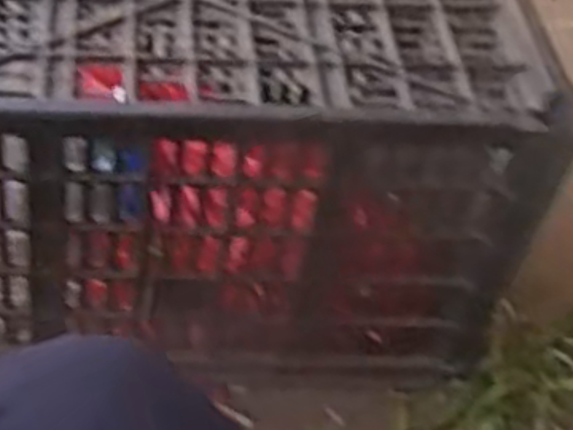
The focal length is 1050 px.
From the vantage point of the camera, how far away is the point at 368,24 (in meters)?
0.78

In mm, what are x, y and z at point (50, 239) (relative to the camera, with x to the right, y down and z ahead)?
(-168, 18, 736)

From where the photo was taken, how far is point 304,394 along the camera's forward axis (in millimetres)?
877

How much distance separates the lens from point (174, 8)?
0.77m

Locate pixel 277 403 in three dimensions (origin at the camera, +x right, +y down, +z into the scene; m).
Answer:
(-0.009, 0.152, 0.865)

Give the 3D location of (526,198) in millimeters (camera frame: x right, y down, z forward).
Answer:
(158, -12, 755)

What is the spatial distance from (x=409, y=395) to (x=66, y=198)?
0.34m

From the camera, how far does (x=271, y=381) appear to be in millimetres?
882

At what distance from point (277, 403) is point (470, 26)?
1.123ft

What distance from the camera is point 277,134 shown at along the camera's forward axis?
696 millimetres

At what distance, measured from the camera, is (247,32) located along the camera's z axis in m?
0.76

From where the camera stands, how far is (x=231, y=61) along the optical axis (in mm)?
741

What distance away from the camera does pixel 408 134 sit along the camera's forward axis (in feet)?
2.32

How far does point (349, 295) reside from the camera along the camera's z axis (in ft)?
2.68
